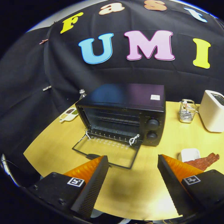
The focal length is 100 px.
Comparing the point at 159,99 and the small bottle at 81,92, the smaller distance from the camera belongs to the point at 159,99.
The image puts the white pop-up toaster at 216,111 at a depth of 253 millimeters.
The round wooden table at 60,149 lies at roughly 446 millimeters from the camera.
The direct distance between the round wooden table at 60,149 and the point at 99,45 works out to 874 millimeters.
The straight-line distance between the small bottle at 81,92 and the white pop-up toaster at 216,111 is 695 millimeters.
